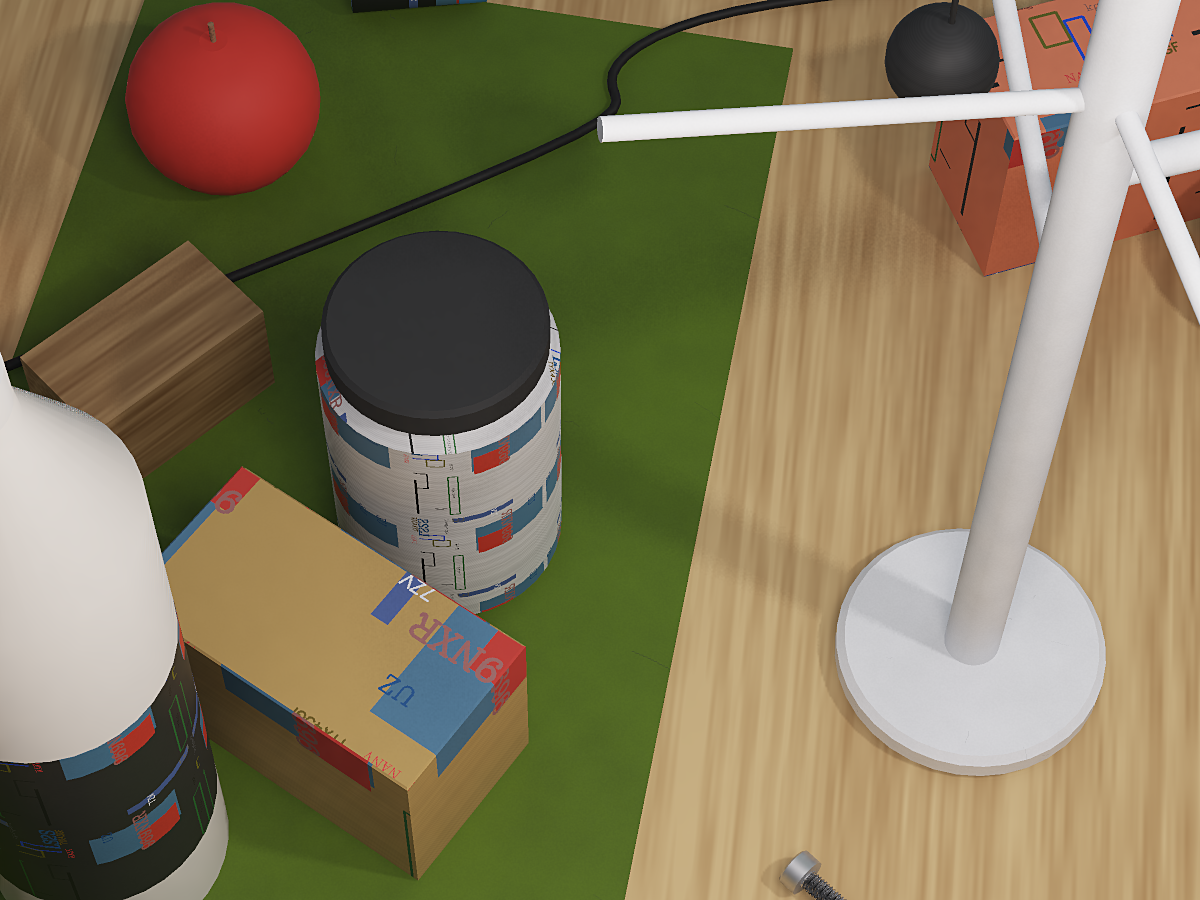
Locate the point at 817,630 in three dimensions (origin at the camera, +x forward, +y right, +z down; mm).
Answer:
(1068, 85, 71)

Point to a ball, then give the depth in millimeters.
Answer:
(941, 53), 932 millimeters

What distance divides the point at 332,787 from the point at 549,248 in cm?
28.2

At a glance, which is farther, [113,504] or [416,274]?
[416,274]

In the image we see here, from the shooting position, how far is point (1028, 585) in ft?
3.490

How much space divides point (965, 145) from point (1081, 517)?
0.540 ft

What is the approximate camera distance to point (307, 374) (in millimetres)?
1128

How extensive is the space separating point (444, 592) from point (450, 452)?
0.327 feet

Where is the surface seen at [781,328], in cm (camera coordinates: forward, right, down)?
(114.5, 7.6, -5.1)

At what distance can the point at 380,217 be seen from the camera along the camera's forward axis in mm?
1166

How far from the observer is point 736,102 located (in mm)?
1207

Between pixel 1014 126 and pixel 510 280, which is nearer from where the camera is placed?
pixel 510 280

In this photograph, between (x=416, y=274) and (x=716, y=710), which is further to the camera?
(x=716, y=710)

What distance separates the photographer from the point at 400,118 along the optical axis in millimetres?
1200

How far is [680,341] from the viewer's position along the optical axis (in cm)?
113.8

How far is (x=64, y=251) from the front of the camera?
1160 mm

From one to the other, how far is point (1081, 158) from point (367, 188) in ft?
1.515

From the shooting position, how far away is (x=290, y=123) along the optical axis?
113.4 centimetres
